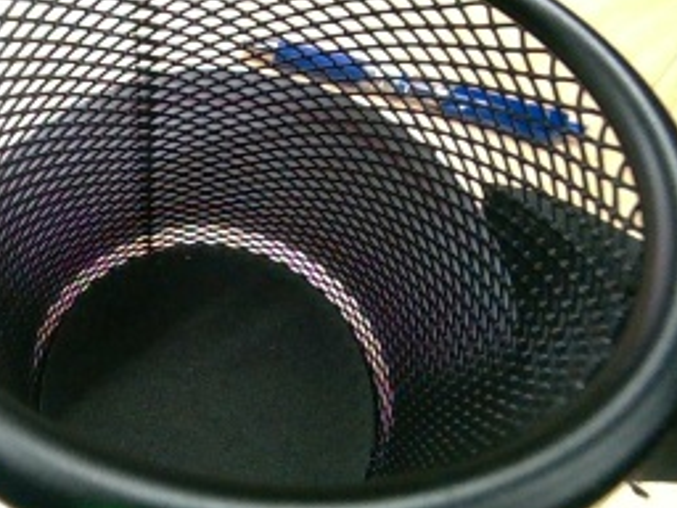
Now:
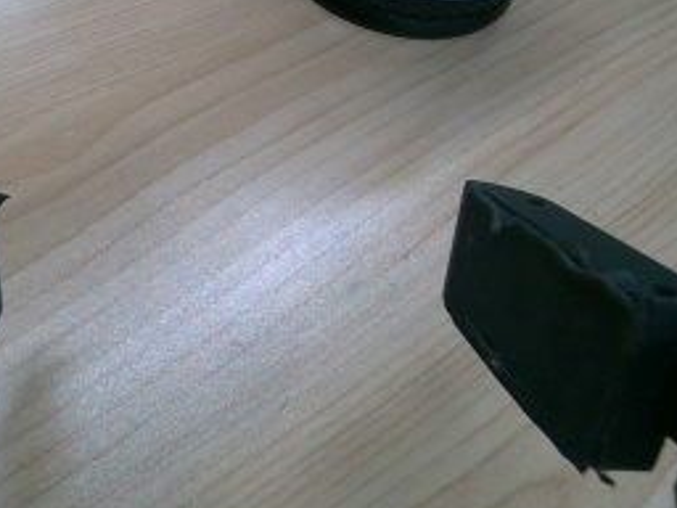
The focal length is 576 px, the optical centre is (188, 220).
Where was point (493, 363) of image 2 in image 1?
on the gripper
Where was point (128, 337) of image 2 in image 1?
out of view
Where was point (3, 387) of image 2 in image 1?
out of view
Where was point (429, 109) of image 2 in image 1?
out of view
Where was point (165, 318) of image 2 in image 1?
out of view
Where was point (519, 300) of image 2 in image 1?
on the gripper
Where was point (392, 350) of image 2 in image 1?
out of view
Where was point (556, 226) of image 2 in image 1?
on the gripper
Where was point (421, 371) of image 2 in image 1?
out of view
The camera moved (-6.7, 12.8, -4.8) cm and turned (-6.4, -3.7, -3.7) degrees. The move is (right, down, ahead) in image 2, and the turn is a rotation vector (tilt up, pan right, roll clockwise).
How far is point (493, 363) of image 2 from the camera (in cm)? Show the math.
In image 1: it moves with the camera, so can't triangulate
Depth by eye ≈ 8.9 cm
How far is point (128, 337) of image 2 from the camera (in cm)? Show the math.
In image 1: out of view, so can't triangulate
Depth by eye ≈ 12.8 cm
